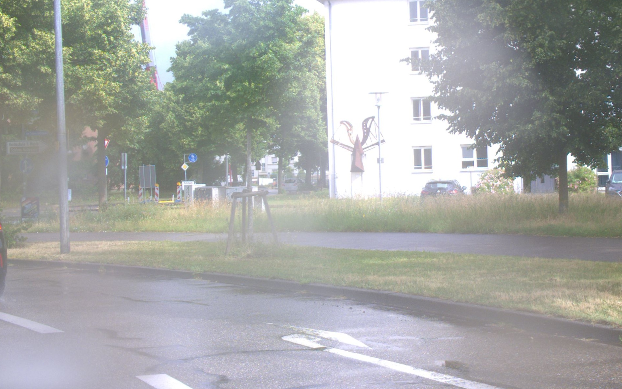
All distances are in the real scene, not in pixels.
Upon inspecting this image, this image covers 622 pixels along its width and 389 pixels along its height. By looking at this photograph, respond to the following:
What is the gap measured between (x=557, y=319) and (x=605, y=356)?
1556 millimetres

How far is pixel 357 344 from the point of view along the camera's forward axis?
10483 millimetres

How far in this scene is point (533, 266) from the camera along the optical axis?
56.9 feet

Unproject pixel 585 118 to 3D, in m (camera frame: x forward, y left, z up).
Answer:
(25.77, -6.31, 1.73)

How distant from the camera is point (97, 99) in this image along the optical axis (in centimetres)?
2598

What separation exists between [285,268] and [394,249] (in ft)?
11.6

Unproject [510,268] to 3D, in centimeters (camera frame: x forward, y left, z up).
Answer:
(1678, -299, -111)

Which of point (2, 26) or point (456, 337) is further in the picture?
point (2, 26)

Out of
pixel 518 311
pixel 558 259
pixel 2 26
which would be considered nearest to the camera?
pixel 518 311

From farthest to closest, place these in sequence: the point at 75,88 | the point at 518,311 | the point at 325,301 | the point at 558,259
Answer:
the point at 75,88, the point at 558,259, the point at 325,301, the point at 518,311

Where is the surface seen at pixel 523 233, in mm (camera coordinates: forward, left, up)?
(24472, -4631, -840)

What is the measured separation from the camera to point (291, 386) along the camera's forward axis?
838cm

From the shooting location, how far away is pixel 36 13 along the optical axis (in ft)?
86.5

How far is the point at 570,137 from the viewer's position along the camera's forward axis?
2520 centimetres

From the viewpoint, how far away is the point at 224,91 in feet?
67.5

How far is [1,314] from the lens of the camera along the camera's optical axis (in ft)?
45.0

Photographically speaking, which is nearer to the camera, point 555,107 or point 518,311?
point 518,311

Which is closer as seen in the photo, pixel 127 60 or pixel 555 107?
pixel 555 107

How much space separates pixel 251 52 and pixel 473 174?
4138 cm

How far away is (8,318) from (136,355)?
422 centimetres

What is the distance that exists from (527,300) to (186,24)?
1120 cm

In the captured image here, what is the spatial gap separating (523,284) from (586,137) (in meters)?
12.0

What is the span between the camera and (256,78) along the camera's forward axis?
20560mm
